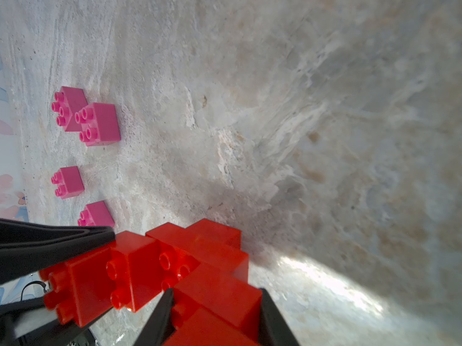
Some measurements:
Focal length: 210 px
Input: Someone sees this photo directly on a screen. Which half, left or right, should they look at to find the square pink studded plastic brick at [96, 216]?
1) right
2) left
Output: 2
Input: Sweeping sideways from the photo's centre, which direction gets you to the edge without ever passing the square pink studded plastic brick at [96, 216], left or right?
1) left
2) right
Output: 2
